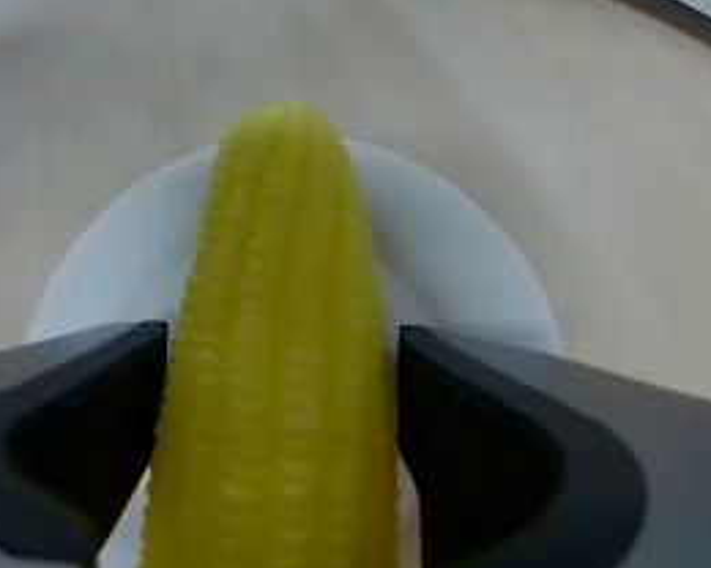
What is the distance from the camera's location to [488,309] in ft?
0.391

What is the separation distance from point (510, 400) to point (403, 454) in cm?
4.0

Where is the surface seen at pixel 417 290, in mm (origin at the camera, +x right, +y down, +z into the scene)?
(18, 2, 125)

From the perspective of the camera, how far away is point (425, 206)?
0.404 feet

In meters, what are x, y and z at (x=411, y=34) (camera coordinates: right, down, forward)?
(0.027, -0.101, 0.150)

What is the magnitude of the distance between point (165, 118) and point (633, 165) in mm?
181

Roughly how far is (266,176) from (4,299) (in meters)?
0.121

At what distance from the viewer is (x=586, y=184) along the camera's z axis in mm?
135

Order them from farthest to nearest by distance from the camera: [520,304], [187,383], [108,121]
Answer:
[108,121], [520,304], [187,383]

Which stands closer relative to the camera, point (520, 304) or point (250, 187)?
point (250, 187)

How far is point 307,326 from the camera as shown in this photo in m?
0.087

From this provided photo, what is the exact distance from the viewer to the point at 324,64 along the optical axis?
0.484 ft

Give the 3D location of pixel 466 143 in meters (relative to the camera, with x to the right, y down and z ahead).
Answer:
(0.040, -0.047, 0.140)

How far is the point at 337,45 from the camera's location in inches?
5.89

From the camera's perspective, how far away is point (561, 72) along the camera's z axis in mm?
145

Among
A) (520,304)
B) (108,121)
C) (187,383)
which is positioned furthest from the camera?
(108,121)

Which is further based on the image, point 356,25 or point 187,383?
point 356,25

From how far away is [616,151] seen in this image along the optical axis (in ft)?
0.451

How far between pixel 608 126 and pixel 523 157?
0.128 ft

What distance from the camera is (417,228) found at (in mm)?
123

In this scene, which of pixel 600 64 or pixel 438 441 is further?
pixel 600 64

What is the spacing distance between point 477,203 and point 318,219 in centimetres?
6.5

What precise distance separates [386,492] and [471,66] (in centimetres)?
14.4
